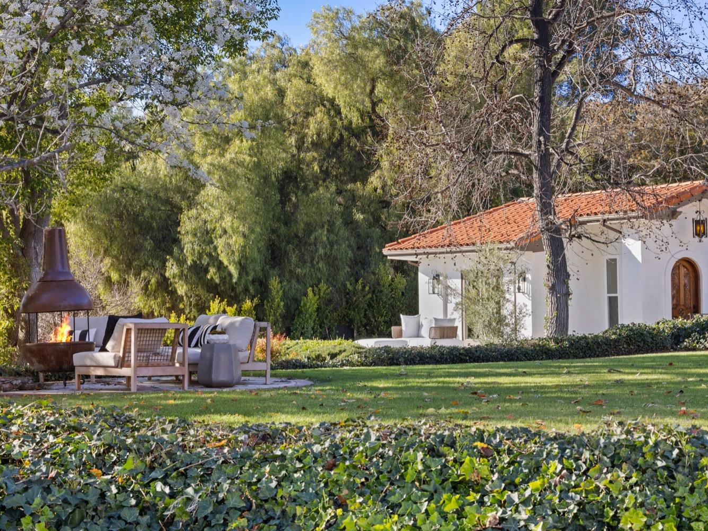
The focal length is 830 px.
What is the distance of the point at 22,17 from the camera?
1040 centimetres

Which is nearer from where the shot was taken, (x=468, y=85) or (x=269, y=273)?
(x=468, y=85)

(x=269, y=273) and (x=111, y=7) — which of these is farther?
(x=269, y=273)

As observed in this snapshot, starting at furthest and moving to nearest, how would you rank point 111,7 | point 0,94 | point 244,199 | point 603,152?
1. point 244,199
2. point 603,152
3. point 111,7
4. point 0,94

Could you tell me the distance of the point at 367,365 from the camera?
14.5 metres

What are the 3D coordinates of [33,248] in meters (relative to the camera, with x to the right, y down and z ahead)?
(-5.89, -0.31, 15.32)

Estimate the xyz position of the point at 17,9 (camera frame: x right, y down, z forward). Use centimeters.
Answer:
(-430, -327, 1063)

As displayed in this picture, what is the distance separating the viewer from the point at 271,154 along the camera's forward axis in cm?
2367

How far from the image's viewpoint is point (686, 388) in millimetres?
8872

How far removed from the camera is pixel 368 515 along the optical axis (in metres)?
3.93

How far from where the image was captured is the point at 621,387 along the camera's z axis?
29.9ft

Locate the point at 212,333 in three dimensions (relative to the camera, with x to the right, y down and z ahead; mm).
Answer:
(-1990, 954, 11696)

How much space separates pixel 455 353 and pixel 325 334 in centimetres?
1053

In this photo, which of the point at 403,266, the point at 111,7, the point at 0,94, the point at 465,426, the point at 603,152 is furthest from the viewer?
the point at 403,266

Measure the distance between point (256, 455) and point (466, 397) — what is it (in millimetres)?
4204

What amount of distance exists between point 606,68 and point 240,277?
1265 cm

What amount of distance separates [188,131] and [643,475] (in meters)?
10.7

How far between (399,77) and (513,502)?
2140 centimetres

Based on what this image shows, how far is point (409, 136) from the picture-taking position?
51.8 ft

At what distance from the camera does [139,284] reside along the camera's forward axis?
24248 millimetres

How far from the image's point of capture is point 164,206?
24976mm

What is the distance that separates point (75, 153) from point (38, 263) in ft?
15.9
